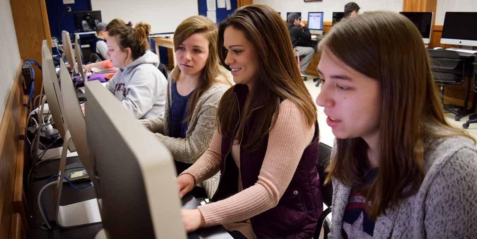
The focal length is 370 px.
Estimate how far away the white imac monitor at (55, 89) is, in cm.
136.1
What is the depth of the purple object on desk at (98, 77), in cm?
311.5
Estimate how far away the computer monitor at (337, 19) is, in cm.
644.1
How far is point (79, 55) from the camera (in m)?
3.068
